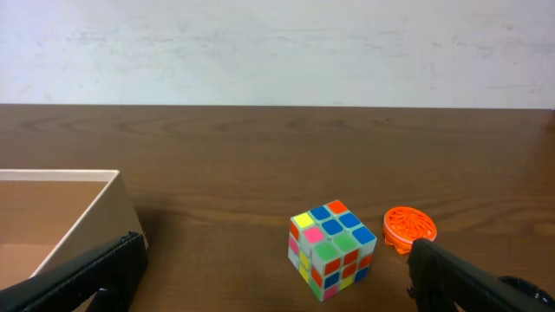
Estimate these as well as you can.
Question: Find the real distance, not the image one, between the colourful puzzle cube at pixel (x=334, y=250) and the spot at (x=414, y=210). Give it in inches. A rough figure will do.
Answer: 5 inches

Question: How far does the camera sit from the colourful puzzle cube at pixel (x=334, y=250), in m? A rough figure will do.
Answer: 0.23 meters

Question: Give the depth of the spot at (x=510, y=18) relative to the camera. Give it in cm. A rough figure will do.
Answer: 48 centimeters

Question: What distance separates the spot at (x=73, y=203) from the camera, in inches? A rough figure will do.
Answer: 10 inches

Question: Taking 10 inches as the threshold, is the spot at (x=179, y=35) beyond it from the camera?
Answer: yes

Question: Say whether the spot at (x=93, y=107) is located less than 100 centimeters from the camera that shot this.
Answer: yes

